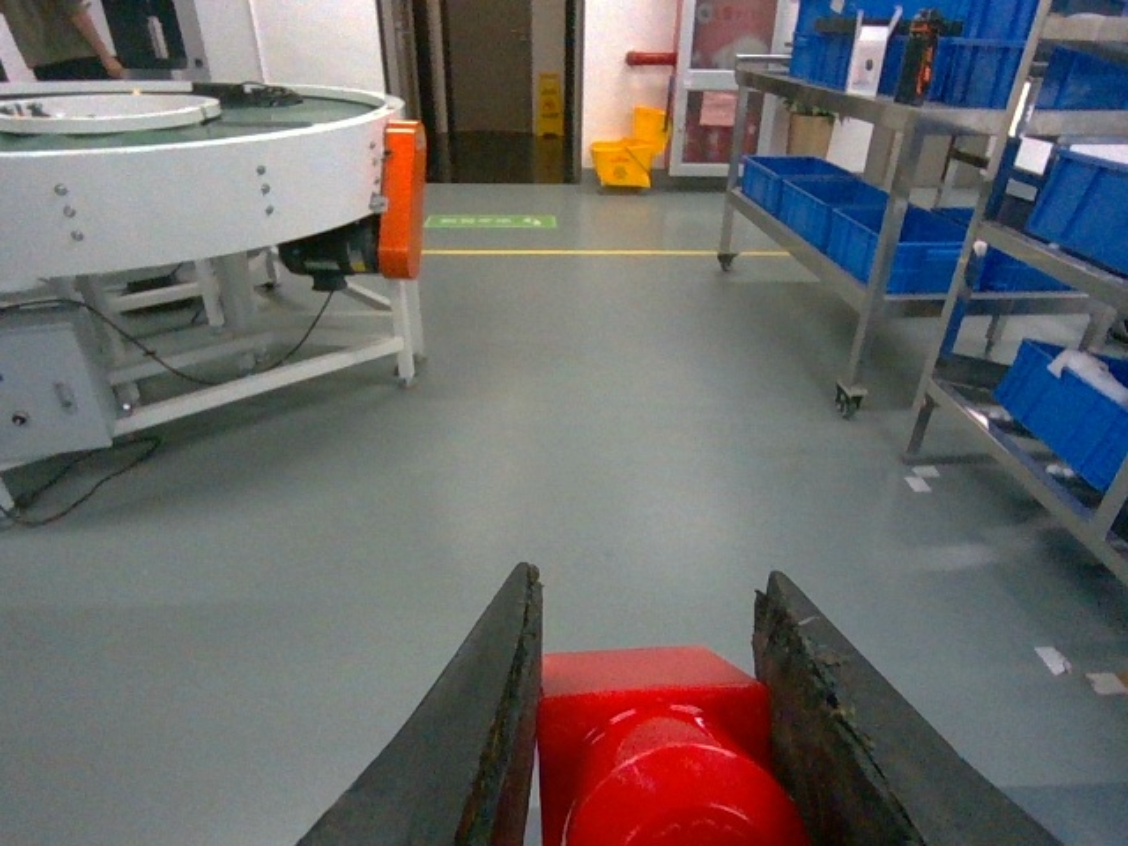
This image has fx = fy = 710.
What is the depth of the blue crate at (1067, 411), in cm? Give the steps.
Real span ≈ 15.8 cm
Edge pixels: (1042, 440), (1090, 386)
Apparent span = √((1090 - 1042)² + (440 - 386)²) = 72 px
Distance from the camera = focal length · real span / apparent span = 710 · 15.8 / 72 = 155.8 cm
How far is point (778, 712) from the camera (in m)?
0.08
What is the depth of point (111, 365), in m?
2.09
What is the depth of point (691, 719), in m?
0.09
